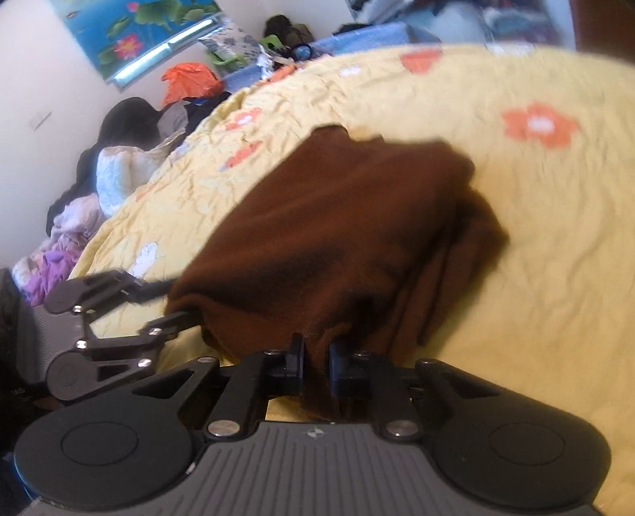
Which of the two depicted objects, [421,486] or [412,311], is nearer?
[421,486]

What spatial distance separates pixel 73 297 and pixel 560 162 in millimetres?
445

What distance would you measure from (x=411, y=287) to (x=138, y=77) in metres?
2.394

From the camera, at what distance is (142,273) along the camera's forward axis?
1.249 feet

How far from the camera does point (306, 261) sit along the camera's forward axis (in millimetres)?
164

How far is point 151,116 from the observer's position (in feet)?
2.882

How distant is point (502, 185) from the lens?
214 millimetres

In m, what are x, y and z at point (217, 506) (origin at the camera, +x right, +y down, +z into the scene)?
(-0.016, 0.040, 0.035)

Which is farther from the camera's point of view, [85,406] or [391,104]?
[391,104]

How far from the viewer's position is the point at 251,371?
8.1 centimetres

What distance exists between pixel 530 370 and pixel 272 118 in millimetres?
544

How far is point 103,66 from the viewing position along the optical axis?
4.560 ft

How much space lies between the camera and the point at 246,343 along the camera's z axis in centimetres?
16.7

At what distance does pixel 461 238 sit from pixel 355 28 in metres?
1.991

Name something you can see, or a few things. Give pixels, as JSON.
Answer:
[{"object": "garment", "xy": [351, 223]}]

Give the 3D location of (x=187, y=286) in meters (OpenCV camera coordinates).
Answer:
(-0.090, 0.019, 0.195)

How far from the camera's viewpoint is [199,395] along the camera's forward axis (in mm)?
69

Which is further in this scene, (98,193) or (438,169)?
(98,193)
